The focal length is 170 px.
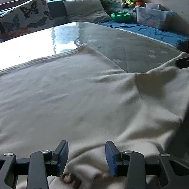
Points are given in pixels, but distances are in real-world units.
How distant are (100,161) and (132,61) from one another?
27.5cm

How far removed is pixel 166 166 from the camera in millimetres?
79

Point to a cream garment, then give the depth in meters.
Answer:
(51, 99), 0.254 meters

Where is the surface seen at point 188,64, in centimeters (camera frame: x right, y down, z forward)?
(16.9, -5.6, 26.3)

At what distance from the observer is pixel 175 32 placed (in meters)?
1.789

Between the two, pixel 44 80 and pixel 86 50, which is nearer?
pixel 44 80

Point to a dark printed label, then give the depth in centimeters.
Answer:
(71,179), 14.0 centimeters

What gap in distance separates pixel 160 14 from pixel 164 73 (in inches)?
70.28

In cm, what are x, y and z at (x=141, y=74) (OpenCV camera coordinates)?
(8.1, -3.5, 28.2)

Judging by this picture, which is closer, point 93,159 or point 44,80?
point 93,159

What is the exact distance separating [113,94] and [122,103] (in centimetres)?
2.6

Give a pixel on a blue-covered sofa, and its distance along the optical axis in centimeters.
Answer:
[158,32], 170.4 centimeters

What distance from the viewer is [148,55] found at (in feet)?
1.355

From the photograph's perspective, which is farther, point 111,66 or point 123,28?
point 123,28

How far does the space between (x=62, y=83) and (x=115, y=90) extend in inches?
3.66

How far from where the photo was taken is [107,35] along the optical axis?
1.807 ft

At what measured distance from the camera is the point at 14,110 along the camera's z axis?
0.762 feet

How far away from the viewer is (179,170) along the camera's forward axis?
3.05 inches

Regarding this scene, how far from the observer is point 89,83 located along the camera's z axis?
0.288 metres

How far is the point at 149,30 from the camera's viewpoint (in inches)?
68.60

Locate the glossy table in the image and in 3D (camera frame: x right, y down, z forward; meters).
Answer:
[31,47], at (-0.194, -0.149, 0.482)
